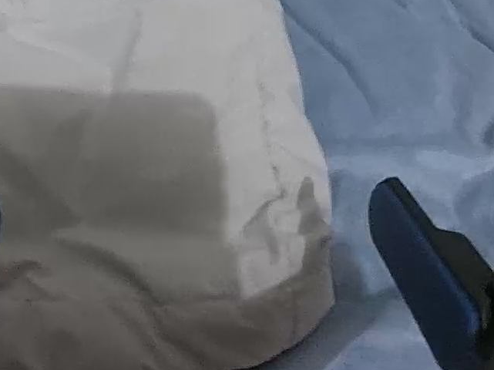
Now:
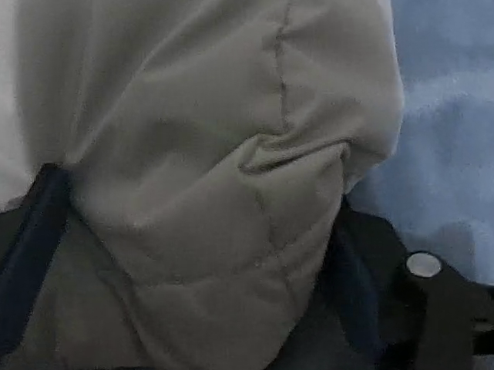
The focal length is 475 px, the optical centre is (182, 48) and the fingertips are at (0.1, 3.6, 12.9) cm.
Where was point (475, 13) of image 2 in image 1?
[355, 117]
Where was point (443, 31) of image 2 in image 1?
[330, 129]
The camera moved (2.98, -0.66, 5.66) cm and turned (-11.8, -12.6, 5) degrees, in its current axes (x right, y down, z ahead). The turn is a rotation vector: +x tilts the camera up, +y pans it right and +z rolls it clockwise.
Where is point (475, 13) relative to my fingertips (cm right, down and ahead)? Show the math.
Same point in image 1: (355, 117)
Lens distortion: too large to triangulate
Estimated depth ≈ 13.5 cm
Right of the camera ≈ 9.7 cm
Down from the camera ≈ -1.2 cm
Offset = (right, down, depth) - fingertips = (9.7, -1.2, 13.5) - (0.1, 3.6, 12.9) = (9.6, -4.8, 0.6) cm
Between the fingers? no
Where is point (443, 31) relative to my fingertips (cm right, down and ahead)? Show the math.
Same point in image 1: (330, 129)
Lens distortion: too large to triangulate
Estimated depth ≈ 13.5 cm
Right of the camera ≈ 8.3 cm
Down from the camera ≈ -0.6 cm
Offset = (right, down, depth) - fingertips = (8.3, -0.6, 13.5) - (0.1, 3.6, 12.9) = (8.2, -4.2, 0.6) cm
Between the fingers? no
